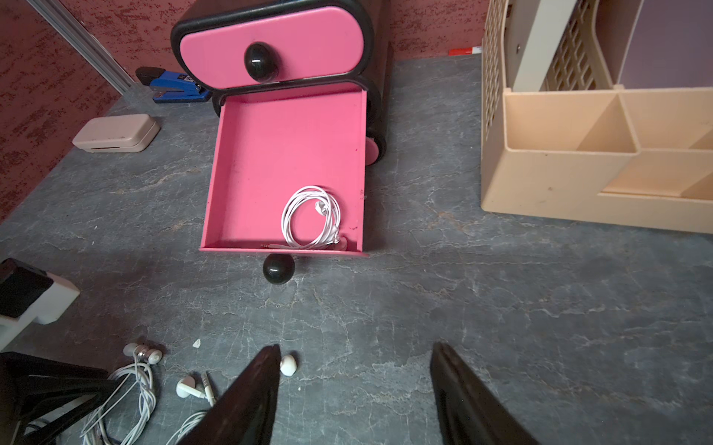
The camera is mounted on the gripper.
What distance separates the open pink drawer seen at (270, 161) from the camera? 11.5 inches
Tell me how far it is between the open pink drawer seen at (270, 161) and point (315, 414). 9.5 inches
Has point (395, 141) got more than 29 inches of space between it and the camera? no
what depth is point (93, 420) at 9.9 inches
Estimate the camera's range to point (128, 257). 13.8 inches
